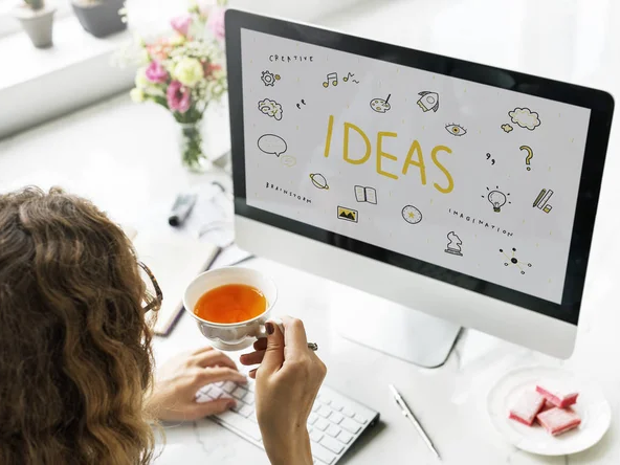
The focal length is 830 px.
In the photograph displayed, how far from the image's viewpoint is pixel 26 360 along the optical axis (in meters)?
0.79

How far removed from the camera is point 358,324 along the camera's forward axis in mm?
1349

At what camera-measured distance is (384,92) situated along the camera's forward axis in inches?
42.3

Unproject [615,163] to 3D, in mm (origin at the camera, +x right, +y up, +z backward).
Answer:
(625, 140, -1702)

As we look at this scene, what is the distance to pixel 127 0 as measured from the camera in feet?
7.31

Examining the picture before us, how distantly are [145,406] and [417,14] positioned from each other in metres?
1.65

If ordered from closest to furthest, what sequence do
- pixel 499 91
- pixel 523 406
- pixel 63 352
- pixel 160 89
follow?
pixel 63 352 → pixel 499 91 → pixel 523 406 → pixel 160 89

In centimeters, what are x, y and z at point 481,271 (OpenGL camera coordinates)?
(23, -5, -113)

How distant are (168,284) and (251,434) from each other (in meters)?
0.36

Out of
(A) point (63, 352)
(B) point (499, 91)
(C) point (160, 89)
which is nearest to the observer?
(A) point (63, 352)

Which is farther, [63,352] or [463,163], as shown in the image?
[463,163]

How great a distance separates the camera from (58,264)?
79cm

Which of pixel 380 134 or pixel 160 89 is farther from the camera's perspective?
pixel 160 89

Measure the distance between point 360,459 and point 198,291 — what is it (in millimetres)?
324

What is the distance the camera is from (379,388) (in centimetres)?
125

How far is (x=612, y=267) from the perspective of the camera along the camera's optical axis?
4.82 feet

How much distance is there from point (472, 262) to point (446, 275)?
0.05 metres

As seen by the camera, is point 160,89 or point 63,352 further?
point 160,89

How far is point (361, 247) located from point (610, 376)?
0.42 metres

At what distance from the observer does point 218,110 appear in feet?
6.27

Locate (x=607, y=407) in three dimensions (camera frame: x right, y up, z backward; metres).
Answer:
(0.42, -0.25, -1.17)

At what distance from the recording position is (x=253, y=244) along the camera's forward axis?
4.37 feet

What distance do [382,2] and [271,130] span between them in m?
1.41
